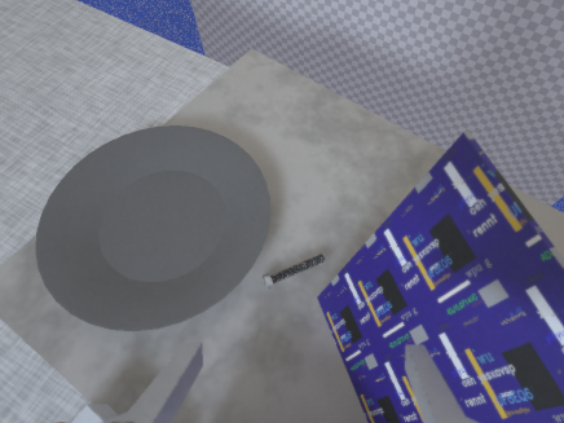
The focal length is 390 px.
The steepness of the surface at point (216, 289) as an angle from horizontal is 23°.
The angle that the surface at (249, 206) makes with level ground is 23°.
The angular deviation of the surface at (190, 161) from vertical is 67°.
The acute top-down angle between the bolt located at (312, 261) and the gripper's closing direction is 26°.
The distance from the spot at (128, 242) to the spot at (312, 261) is 6 inches.
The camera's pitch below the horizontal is 63°.
